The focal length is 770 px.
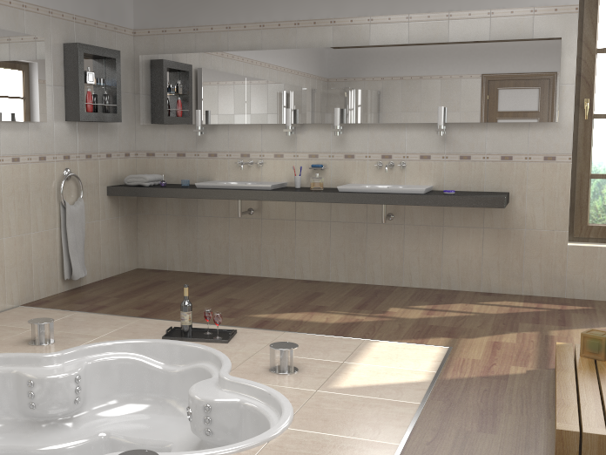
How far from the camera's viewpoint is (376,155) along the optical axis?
6208 mm

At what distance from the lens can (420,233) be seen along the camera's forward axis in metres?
6.17

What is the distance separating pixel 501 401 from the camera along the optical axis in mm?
3583

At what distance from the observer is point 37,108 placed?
536cm

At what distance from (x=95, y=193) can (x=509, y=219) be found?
3.29 meters

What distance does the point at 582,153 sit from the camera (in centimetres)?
590

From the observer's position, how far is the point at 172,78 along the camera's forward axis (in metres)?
6.58

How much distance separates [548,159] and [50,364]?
3.81 meters

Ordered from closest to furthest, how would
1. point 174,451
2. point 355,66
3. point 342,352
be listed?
1. point 174,451
2. point 342,352
3. point 355,66

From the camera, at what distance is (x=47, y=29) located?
18.3 ft

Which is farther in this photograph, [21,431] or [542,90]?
[542,90]

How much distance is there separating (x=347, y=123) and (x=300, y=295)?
143 centimetres

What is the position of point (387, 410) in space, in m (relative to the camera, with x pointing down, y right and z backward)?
(0.81, 0.37, -3.43)

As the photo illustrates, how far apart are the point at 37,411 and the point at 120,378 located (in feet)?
1.72

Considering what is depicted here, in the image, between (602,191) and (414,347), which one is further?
(602,191)

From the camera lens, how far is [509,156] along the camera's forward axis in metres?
5.90

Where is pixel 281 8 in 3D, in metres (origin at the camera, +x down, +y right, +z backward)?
(-1.79, -0.18, -6.31)

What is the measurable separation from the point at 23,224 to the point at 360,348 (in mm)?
2608

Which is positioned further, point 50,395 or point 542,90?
point 542,90

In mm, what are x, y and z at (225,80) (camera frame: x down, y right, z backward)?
(-1229, -646, -6438)

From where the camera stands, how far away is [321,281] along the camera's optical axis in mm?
6423

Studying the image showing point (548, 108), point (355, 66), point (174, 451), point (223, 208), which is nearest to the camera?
point (174, 451)

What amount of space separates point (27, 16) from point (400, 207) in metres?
3.14
